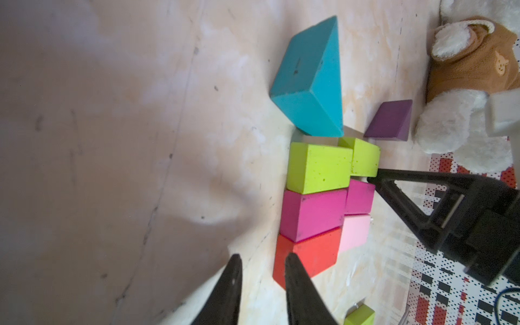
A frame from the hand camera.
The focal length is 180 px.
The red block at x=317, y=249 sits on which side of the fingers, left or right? right
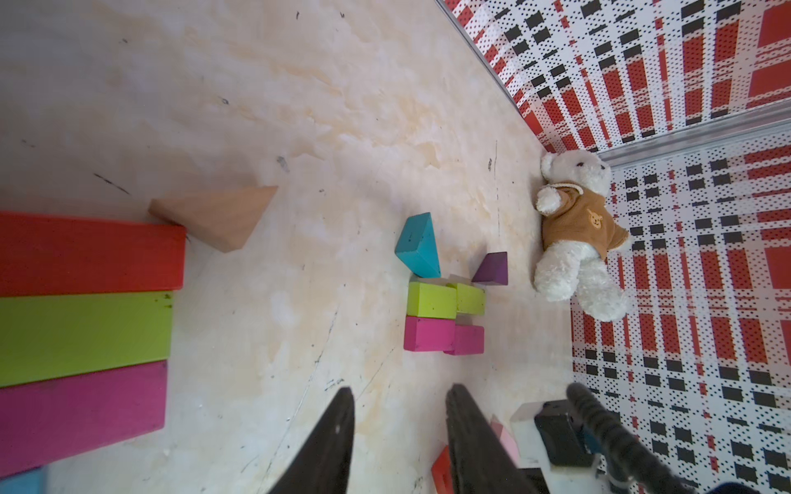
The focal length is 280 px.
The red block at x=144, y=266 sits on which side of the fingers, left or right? left
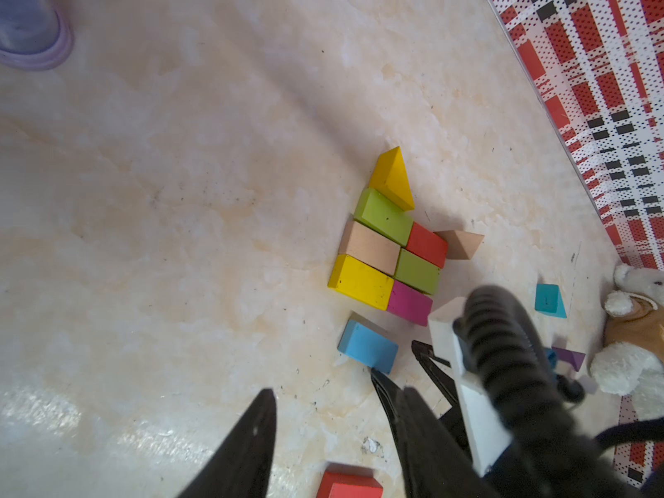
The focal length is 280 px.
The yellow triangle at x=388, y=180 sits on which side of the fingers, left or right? right
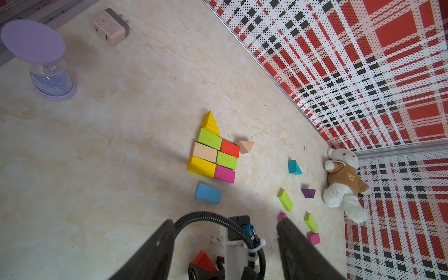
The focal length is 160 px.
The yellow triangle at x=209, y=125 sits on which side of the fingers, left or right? left
